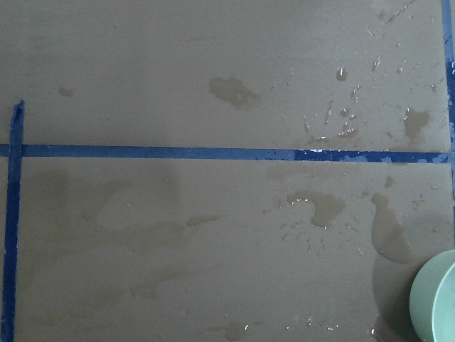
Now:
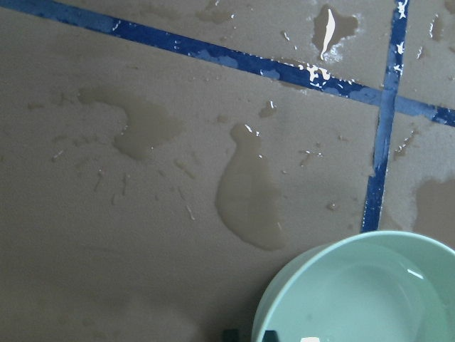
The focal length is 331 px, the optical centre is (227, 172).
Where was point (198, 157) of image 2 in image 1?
[357, 219]
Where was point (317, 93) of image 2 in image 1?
[414, 164]
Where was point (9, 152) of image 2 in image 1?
[260, 239]
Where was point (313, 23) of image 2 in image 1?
[403, 122]
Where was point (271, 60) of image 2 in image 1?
[385, 151]
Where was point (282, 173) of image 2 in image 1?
[404, 217]
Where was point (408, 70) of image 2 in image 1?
out of view
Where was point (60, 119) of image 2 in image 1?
[281, 215]
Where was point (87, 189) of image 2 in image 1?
[304, 251]
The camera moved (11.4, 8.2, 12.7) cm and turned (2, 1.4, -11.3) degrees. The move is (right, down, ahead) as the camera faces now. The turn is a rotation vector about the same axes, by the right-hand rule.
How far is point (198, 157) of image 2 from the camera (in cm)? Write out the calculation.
Match in image 1: (357, 219)
Lens distortion: small
With the camera's turn undone = (357, 219) rotated by (-2, -1.4, 11.3) degrees = (336, 254)
Parallax in x = 336 - 198 = 138 px
Pixels from centre = 336 - 227 = 109 px
Depth = (focal length * move right - pixels from centre * move ahead) / parallax = (331 * 11.4 - 109 * 12.7) / 138 = (3773.4 - 1384.3) / 138 = 2389.1 / 138 = 17.3 cm
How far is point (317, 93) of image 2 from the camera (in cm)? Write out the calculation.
Match in image 1: (414, 164)
Lens distortion: small
With the camera's turn undone = (414, 164) rotated by (-2, -1.4, 11.3) degrees = (401, 211)
Parallax in y = 211 - 93 = 118 px
Pixels from centre = 211 - 172 = 39 px
Depth = (focal length * move down - pixels from centre * move ahead) / parallax = (331 * 8.2 - 39 * 12.7) / 118 = (2714.2 - 495.3) / 118 = 2218.9 / 118 = 18.8 cm
